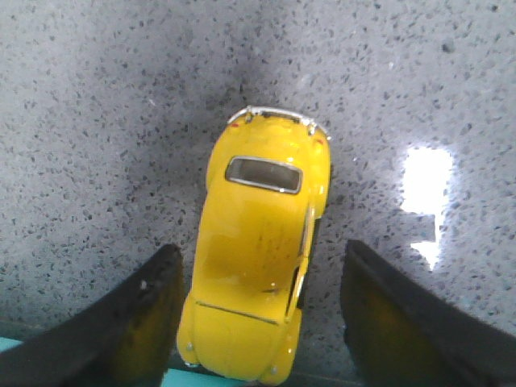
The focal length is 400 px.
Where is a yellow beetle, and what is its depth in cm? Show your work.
Location: (268, 176)
Opposite edges: (199, 233), (310, 253)
Size in pixels = √((310 - 199)² + (253 - 233)²) = 113 px
True size ≈ 4.1 cm
Depth = focal length · true size / size in pixels = 400 · 4.1 / 113 = 14.5 cm
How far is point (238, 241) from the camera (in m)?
0.135
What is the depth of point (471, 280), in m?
0.156
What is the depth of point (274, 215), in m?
0.132
